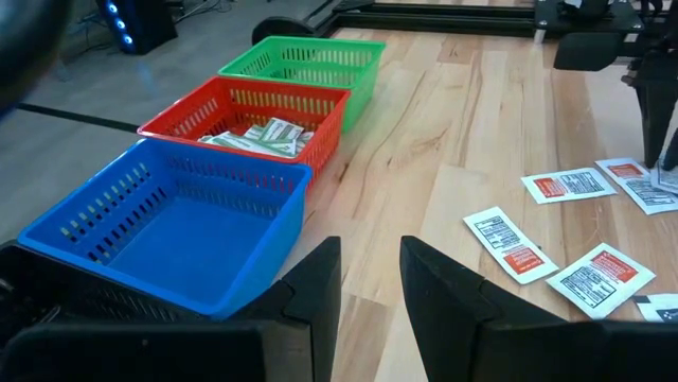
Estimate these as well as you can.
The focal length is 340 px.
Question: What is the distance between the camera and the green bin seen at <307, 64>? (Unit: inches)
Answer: Around 16.7 inches.

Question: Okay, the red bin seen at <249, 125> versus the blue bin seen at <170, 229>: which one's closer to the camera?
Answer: The blue bin.

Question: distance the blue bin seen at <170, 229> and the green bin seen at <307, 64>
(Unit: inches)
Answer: Around 10.2 inches.

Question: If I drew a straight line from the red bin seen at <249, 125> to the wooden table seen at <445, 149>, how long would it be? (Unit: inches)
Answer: Around 8.1 inches.

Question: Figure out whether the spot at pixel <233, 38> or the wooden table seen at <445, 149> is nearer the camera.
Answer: The wooden table seen at <445, 149>.

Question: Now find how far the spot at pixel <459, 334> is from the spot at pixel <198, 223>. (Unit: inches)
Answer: Around 9.9 inches.

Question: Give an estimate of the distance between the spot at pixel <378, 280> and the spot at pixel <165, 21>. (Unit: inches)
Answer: Around 149.2 inches.

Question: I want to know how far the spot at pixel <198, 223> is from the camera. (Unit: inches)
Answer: Around 10.9 inches.

